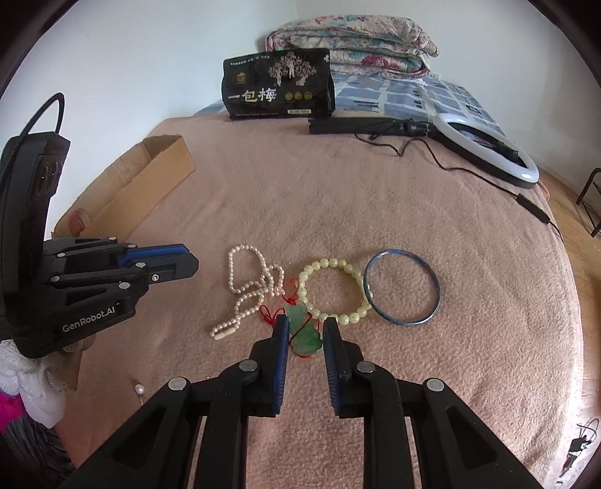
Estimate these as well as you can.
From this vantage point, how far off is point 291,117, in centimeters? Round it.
Maybe 40 cm.

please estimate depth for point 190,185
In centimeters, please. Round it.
30 cm from the camera.

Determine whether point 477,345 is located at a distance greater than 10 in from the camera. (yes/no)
no

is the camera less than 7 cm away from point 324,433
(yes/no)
no

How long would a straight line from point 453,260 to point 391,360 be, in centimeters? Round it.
About 11 cm, straight-line.

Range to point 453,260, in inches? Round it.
It's 7 in away.

